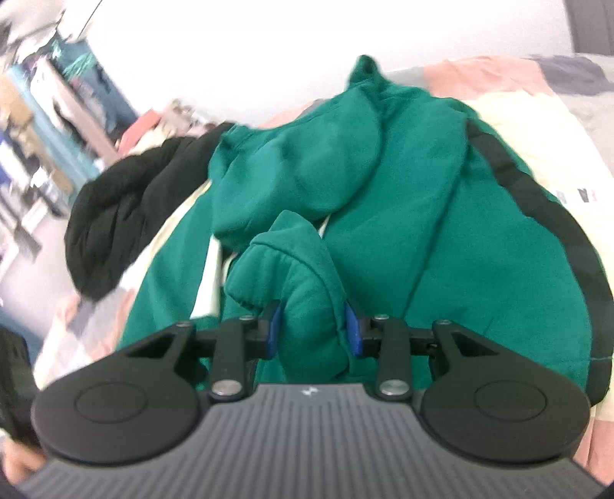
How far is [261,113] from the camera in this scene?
160.3 centimetres

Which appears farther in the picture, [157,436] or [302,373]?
[302,373]

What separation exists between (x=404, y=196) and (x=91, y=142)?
1.64 metres

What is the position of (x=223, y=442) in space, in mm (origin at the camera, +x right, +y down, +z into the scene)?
(-16, 36, 40)

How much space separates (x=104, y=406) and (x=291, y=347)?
0.309ft

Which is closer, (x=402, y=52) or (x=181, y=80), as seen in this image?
(x=402, y=52)

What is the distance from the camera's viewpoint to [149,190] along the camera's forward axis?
0.59 metres

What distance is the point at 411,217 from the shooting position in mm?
222

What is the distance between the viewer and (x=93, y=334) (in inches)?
16.41

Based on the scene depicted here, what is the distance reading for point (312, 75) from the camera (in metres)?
1.35

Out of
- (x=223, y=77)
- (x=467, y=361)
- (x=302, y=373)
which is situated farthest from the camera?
(x=223, y=77)

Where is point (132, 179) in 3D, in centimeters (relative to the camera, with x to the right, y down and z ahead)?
(-50.0, -17.3, 66.8)

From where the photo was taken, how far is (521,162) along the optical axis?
21.6 centimetres

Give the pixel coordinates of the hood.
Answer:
(307, 153)

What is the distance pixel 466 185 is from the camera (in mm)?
232

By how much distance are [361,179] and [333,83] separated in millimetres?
1340

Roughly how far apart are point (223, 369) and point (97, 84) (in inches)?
78.30

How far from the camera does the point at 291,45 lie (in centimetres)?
123.8
